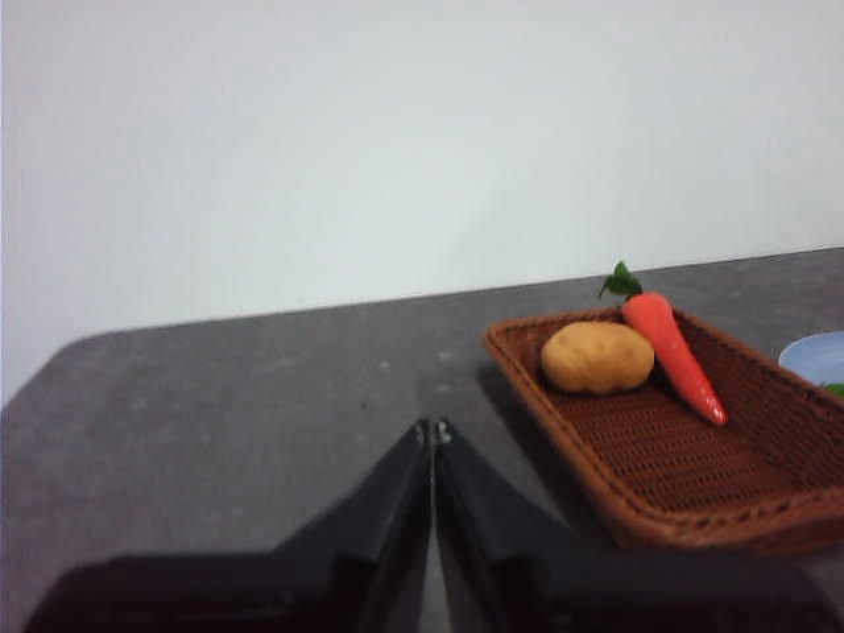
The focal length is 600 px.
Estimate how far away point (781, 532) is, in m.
0.32
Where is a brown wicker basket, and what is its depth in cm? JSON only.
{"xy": [673, 480], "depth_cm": 40.4}
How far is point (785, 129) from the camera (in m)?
0.82
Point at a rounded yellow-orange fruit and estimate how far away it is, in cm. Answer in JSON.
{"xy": [594, 356], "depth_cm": 49.1}
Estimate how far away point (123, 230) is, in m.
0.70
